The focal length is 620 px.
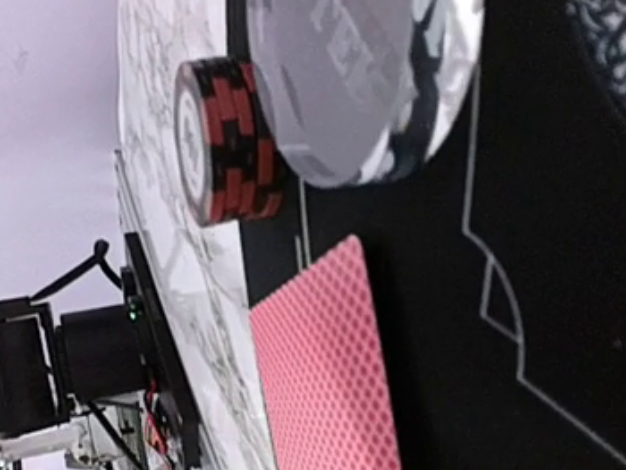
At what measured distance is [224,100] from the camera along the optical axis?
127 millimetres

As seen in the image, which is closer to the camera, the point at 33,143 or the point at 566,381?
the point at 566,381

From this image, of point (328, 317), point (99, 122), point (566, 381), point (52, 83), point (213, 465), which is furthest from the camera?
point (99, 122)

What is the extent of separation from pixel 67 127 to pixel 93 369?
25.6 centimetres

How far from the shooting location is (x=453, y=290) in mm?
81

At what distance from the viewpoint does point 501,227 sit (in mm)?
71

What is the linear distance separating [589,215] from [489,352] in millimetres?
25

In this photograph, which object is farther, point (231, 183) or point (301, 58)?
point (231, 183)

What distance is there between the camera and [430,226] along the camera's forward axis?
0.085 meters

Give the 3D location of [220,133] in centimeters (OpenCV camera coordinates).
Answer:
(-1.9, -2.1, 12.5)

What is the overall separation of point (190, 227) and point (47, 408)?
19.9 cm

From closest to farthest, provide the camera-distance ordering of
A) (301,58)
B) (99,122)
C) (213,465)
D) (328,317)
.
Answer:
(301,58), (328,317), (213,465), (99,122)

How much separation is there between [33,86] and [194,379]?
1.106 feet

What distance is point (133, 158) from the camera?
418mm

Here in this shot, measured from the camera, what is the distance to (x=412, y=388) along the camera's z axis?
0.095 metres

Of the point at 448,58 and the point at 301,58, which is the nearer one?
the point at 448,58

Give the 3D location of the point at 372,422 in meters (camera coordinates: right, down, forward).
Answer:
(0.010, 0.032, 0.103)

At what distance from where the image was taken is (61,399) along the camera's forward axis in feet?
1.219

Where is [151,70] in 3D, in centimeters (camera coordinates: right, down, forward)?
(-8.3, -8.6, 30.6)

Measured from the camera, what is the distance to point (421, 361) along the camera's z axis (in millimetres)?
92

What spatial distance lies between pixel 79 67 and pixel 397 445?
1.619ft

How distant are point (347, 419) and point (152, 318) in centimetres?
29.0

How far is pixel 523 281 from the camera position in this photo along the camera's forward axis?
6.8 centimetres
